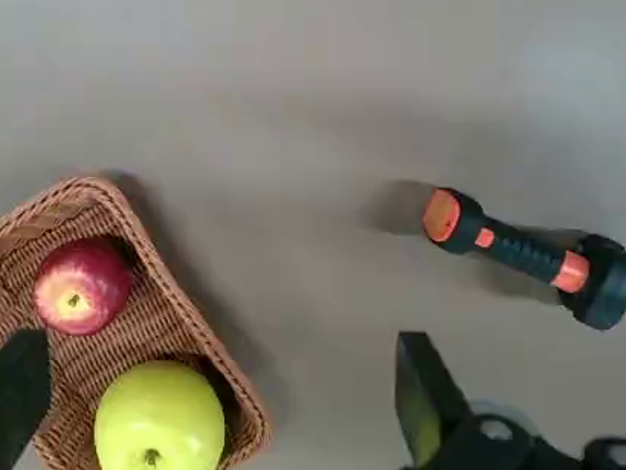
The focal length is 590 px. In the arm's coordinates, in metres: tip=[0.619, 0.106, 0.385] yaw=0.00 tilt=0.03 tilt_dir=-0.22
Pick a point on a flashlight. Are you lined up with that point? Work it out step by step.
Flashlight: pixel (530, 258)
Spot straight below the gripper: (242, 148)
Offset right in the image ≈ 0.237 m
Offset up in the image ≈ -0.086 m
Image right, in the arm's axes = (cos(yaw), sin(yaw)) = (cos(0.00), sin(0.00)) = (1.000, 0.000)
Image up, in the arm's axes = (-sin(yaw), cos(yaw)) = (0.000, 1.000)
Move = offset right × image right + offset up × image up = 0.237 × (1.000, 0.000) + (-0.086) × (0.000, 1.000) = (0.237, -0.086) m
New position = tip + move = (0.619, 0.106) + (0.237, -0.086) = (0.856, 0.020) m
Distance to move = √(0.237² + (-0.086)²) = 0.252 m
Lined up (within 0.02 m)? 0.252 ≥ 0.02, so no
